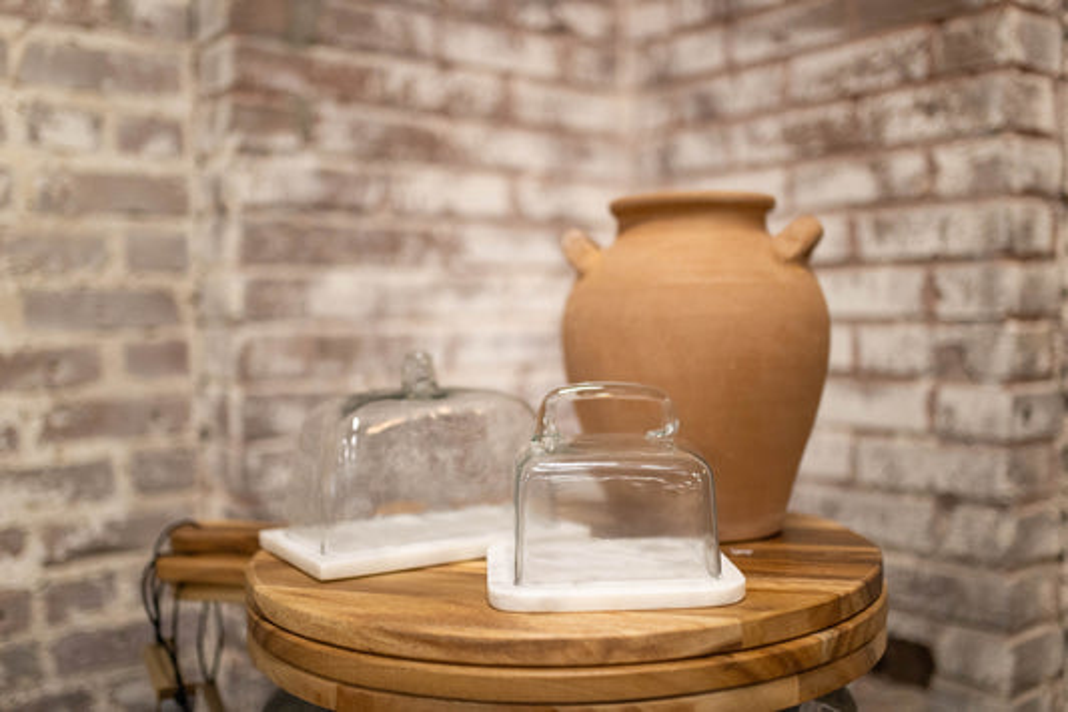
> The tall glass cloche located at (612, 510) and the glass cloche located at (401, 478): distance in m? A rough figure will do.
0.2 m
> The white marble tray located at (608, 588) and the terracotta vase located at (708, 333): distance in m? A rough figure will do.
0.2 m
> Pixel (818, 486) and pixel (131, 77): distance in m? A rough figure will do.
0.7 m
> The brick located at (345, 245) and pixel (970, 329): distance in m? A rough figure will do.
0.6 m
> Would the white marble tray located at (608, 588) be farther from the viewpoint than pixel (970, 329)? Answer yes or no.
No
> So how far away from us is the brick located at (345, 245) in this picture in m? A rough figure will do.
1.4 m
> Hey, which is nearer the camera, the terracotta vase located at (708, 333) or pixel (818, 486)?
The terracotta vase located at (708, 333)
